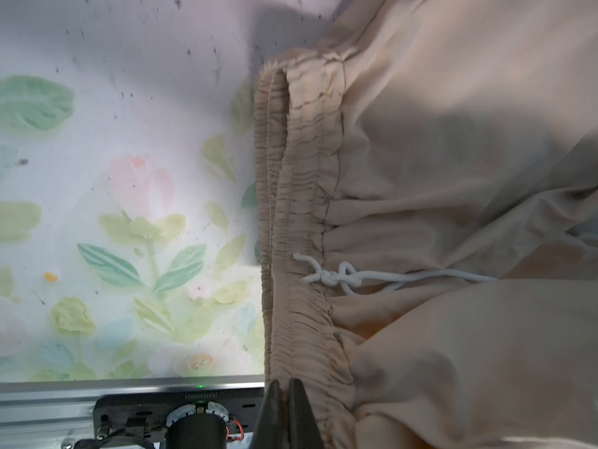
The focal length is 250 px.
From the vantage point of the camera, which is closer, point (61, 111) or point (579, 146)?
point (61, 111)

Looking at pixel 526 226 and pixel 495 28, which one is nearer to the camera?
pixel 495 28

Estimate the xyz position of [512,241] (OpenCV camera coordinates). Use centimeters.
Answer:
(18.2, 1.5, 22.6)

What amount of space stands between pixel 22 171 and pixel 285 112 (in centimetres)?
15.9

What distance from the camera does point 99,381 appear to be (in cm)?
22.0

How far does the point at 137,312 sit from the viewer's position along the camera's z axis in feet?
0.665

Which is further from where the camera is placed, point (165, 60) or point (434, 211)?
point (434, 211)

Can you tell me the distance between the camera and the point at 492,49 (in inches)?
7.73

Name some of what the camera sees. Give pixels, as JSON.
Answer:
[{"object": "knotted white drawstring", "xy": [361, 277]}]

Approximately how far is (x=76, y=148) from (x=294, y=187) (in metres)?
0.133

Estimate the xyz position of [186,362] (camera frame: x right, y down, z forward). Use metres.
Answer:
(-0.115, 0.132, 0.242)

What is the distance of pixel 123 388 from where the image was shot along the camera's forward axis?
0.231 meters

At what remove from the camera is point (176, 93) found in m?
0.152

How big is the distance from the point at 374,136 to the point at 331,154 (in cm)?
3.9

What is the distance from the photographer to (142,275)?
0.191 m

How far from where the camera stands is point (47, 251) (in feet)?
0.534

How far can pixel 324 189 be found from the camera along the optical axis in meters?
0.178

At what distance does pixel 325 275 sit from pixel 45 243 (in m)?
0.193
